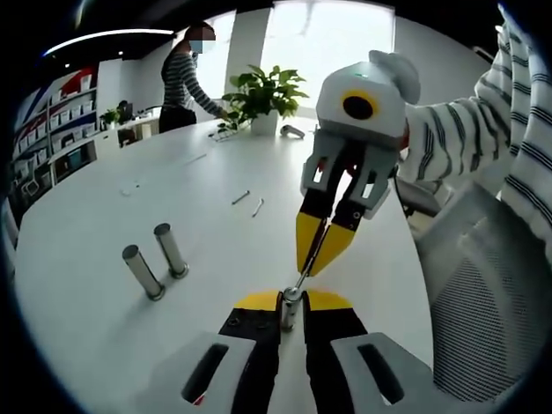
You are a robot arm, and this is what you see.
Estimate depth: pixel (x=412, y=250). Round it.
25 cm.

Estimate depth: pixel (x=238, y=276). Round it.
20 cm.

Estimate depth: pixel (x=267, y=151). Round it.
61 cm.

Estimate depth: pixel (x=215, y=310). Round it.
16 cm.

Estimate depth: pixel (x=240, y=160). Round it.
51 cm.

Estimate depth: pixel (x=407, y=332). Round it.
13 cm.

